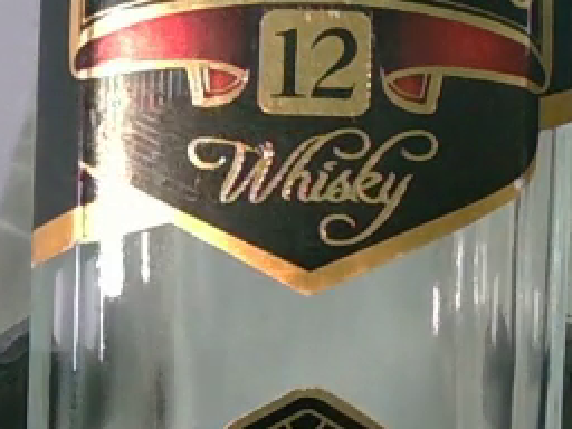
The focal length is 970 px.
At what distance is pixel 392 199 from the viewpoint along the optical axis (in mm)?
103

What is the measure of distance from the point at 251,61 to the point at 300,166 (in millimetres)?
13

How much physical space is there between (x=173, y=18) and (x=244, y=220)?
0.023 m

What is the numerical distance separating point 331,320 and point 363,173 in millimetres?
16

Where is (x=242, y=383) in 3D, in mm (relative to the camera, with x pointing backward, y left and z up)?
(-103, 4, -18)

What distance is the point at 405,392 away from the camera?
0.333 ft

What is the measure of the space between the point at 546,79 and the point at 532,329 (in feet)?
0.092

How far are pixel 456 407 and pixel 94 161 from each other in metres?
0.047

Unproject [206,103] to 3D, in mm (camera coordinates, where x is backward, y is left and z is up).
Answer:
(-105, 8, 12)

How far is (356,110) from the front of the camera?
10.3 cm

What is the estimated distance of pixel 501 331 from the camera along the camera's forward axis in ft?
0.339

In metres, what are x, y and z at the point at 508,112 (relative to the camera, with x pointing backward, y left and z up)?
(-0.104, -0.024, 0.011)

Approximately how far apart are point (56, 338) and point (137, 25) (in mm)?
36

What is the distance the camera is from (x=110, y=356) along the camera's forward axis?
10.6cm

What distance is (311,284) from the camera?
0.103m

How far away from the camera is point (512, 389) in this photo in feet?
0.338

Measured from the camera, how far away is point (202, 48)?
0.105 metres

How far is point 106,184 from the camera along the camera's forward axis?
107mm
